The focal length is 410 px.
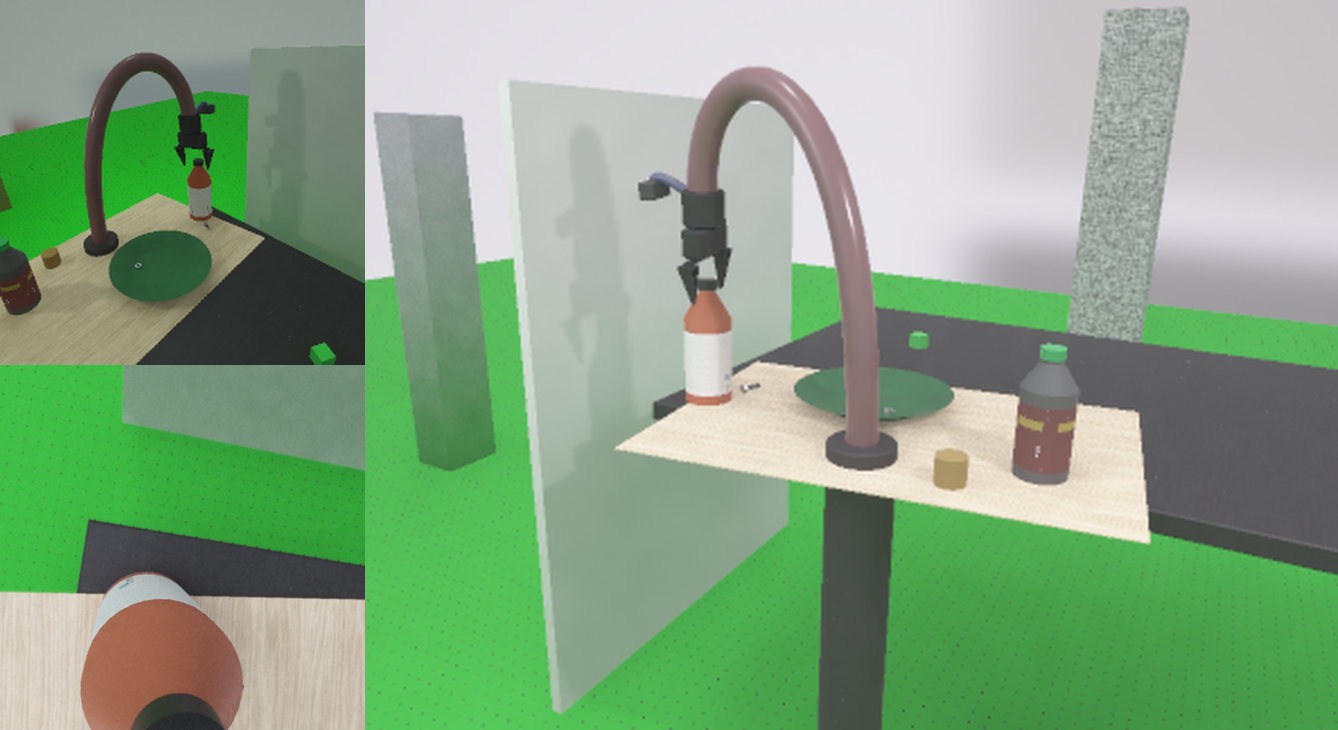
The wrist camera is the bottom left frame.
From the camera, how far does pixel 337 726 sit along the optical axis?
0.317m

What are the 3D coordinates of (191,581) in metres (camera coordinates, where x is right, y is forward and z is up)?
(0.007, 0.295, -0.024)

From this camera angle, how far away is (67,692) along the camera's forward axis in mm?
285

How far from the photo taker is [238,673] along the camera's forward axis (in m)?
0.167

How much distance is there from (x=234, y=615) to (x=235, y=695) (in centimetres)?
14.0

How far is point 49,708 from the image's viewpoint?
283 millimetres

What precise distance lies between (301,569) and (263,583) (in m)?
0.031

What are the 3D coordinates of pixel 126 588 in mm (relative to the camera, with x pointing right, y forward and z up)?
(-32, 232, -23)

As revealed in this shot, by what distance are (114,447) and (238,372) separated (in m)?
0.421

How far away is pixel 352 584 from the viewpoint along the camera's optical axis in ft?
1.030

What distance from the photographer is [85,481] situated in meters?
0.895

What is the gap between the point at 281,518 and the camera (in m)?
0.967

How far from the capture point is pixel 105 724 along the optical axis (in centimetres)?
14.8

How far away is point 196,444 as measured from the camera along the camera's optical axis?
927 millimetres

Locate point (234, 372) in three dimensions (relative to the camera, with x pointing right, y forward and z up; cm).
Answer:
(6.9, 54.7, 23.3)
